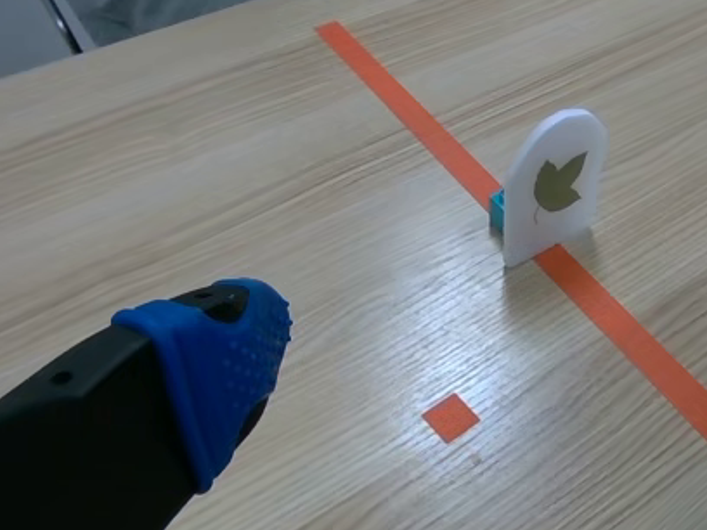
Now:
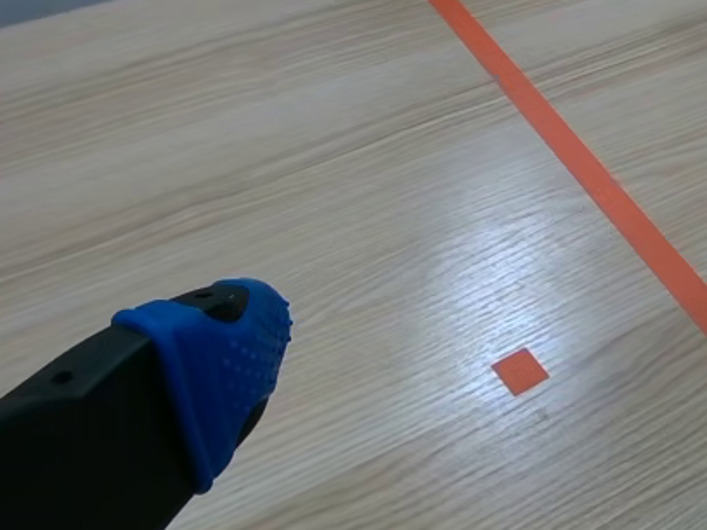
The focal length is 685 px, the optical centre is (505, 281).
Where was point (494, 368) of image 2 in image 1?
[425, 417]
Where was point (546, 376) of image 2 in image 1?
[477, 420]
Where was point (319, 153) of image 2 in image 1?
[234, 215]
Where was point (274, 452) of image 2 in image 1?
[204, 529]
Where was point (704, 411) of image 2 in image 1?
[635, 438]
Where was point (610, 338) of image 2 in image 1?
[538, 375]
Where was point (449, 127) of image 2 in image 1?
[364, 178]
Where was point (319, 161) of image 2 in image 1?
[234, 224]
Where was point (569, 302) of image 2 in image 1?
[495, 342]
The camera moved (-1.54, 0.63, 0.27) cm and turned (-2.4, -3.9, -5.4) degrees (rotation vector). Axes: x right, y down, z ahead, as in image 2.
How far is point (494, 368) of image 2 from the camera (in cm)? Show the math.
Match in image 1: (425, 417)
Lens distortion: small
With the camera's turn undone = (425, 417) rotated by (2.4, 3.9, 5.4) degrees = (461, 381)
Parallax in x = 461 - 494 = -33 px
Pixels from centre = 461 - 505 = -44 px
Depth = (focal length · move right - pixels from centre · move ahead) / parallax = (685 · (-1.54) - (-44) · 0.27) / (-33) = (-1054.9 - (-11.88)) / (-33) = -1043.02 / (-33) = 31.6 cm
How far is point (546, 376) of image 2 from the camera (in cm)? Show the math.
Match in image 1: (477, 420)
Lens distortion: small
With the camera's turn undone = (477, 420) rotated by (2.4, 3.9, 5.4) degrees = (512, 389)
Parallax in x = 512 - 546 = -34 px
Pixels from centre = 512 - 505 = 7 px
Depth = (focal length · move right - pixels from centre · move ahead) / parallax = (685 · (-1.54) - 7 · 0.27) / (-34) = (-1054.9 - 1.89) / (-34) = -1056.79 / (-34) = 31.1 cm
